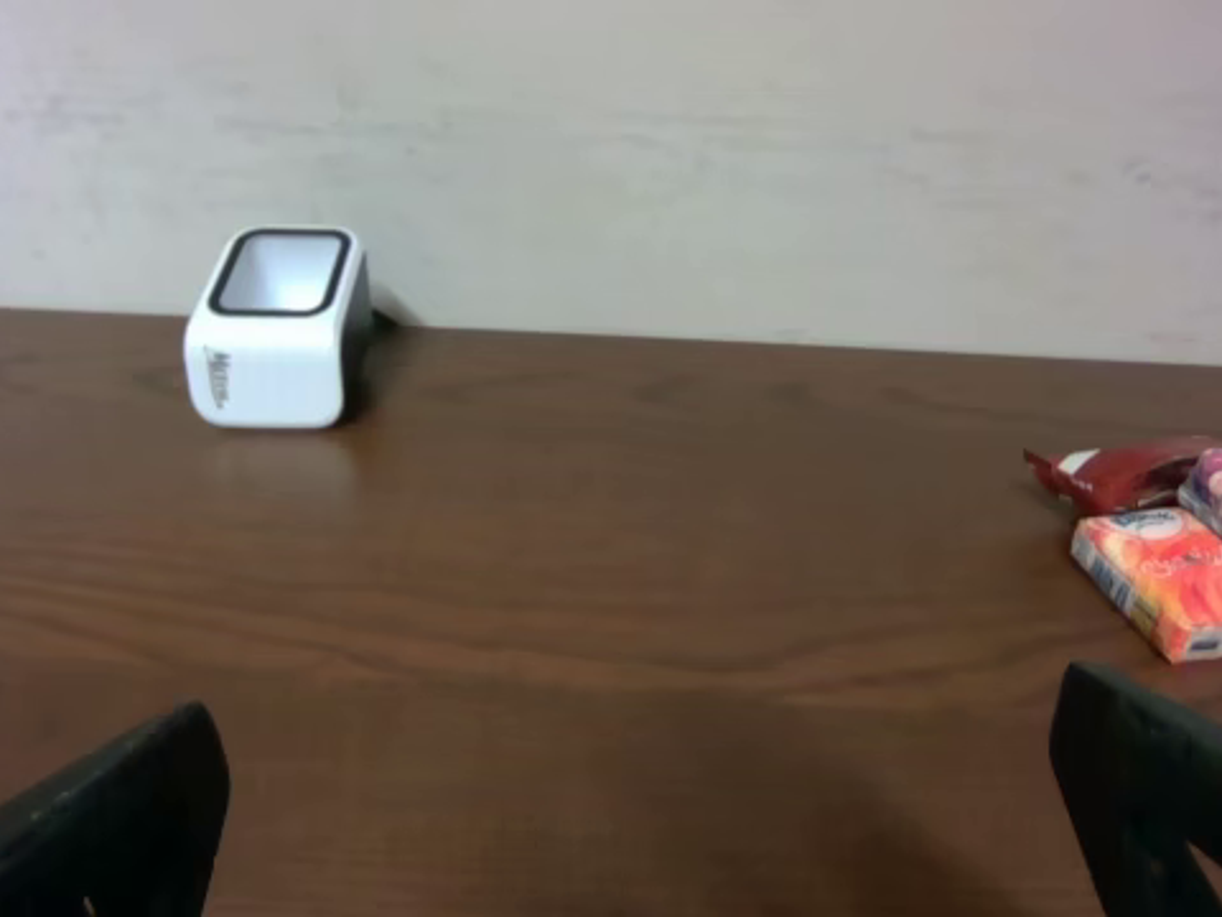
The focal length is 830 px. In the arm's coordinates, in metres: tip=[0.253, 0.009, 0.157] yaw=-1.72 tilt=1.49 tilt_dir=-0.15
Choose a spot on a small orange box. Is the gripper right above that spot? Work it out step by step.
Small orange box: at (1200, 602)
Where the gripper would land: below the image
Gap right in the image ~ 0.246 m
Gap up in the image ~ 0.205 m
Image right, in the arm's axes = (cos(yaw), sin(yaw)) = (cos(-1.72), sin(-1.72)) = (-0.149, -0.989)
Image up, in the arm's axes = (-sin(yaw), cos(yaw)) = (0.989, -0.149)
Move = gap right * image right + gap up * image up = 0.246 * (-0.149, -0.989) + 0.205 * (0.989, -0.149) = (0.166, -0.274) m
Target = tip + move = (0.253, 0.009) + (0.166, -0.274) = (0.419, -0.265) m
Distance to move = sqrt(0.166**2 + (-0.274)**2) = 0.320 m
Lined up (within 0.02 m)? 0.320 >= 0.02, so no
